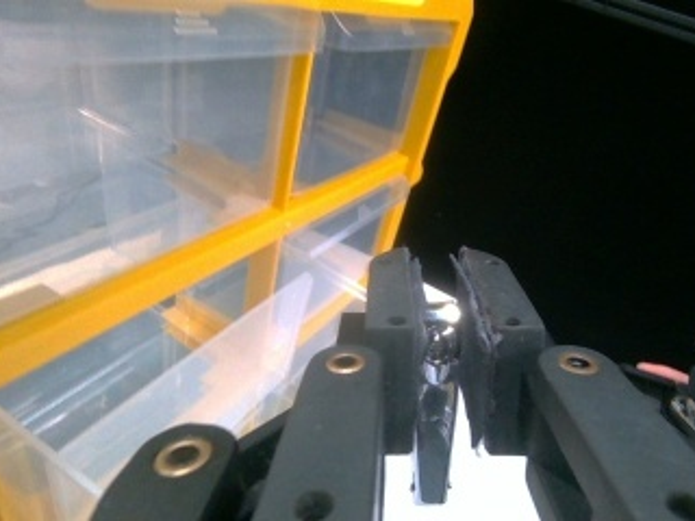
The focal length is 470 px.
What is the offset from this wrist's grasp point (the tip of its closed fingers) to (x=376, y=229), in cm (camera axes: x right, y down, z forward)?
(0.1, -2.9, 22.1)

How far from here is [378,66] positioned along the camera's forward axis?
0.758ft

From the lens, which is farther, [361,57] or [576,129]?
[576,129]

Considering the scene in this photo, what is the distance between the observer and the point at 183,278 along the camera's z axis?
16.9 centimetres

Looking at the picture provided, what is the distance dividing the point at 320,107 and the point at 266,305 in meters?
0.088

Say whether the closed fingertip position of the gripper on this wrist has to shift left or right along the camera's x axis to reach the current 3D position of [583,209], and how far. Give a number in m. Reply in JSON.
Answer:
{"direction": "right", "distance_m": 0.514}

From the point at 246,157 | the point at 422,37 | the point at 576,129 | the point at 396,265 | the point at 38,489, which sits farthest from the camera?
the point at 576,129

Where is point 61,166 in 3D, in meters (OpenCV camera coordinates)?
(-0.073, -0.024, 0.126)

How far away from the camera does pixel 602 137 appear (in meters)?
0.970

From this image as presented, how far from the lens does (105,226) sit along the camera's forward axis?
143 millimetres

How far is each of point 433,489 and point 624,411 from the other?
4.9cm

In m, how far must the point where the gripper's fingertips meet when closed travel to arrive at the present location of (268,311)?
0.097

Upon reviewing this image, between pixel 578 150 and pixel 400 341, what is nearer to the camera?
pixel 400 341

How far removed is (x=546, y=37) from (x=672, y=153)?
0.362m

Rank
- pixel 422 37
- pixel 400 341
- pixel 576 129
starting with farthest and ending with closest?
pixel 576 129, pixel 422 37, pixel 400 341

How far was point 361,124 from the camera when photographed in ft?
0.800

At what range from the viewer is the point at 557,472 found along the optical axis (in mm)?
68

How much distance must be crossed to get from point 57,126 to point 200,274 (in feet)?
0.228

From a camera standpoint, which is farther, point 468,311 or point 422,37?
point 422,37

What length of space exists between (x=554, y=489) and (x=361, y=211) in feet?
0.693

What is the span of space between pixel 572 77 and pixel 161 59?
3.487ft

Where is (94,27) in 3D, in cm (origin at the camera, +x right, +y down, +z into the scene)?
(-5.6, -5.2, 10.9)

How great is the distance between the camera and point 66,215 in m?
0.132

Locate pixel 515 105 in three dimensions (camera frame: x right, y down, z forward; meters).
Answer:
(0.386, -0.355, 1.043)

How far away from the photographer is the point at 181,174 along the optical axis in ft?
0.524

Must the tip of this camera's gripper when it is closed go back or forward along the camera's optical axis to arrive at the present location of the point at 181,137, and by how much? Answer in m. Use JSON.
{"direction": "forward", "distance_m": 0.042}

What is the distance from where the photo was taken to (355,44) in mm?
182
